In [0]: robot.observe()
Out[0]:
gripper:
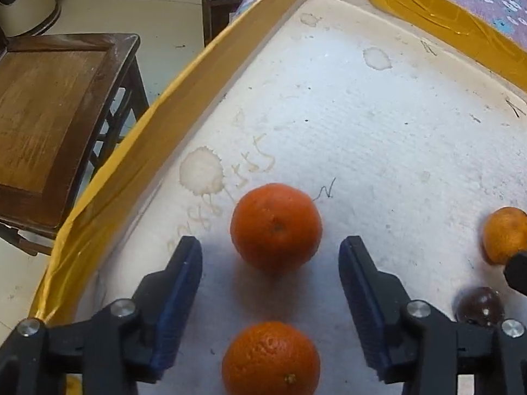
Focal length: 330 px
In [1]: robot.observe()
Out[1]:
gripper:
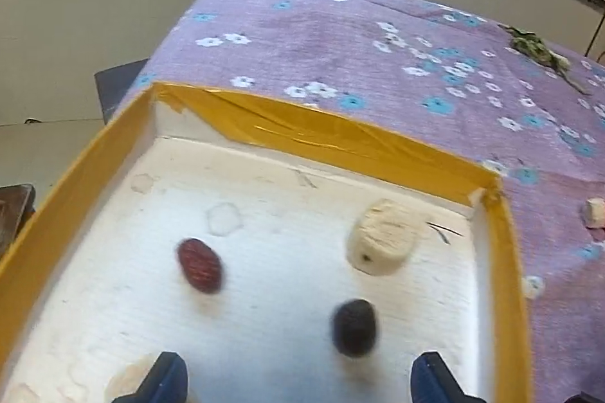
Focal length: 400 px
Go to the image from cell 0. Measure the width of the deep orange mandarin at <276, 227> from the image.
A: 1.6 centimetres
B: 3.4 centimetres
B

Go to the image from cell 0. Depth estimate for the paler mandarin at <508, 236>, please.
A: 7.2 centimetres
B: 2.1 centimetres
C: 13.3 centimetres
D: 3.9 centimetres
C

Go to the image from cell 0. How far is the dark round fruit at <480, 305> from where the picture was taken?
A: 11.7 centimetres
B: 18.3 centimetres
A

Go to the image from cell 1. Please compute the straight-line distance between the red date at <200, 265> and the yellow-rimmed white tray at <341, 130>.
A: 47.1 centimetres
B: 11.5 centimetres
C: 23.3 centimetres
B

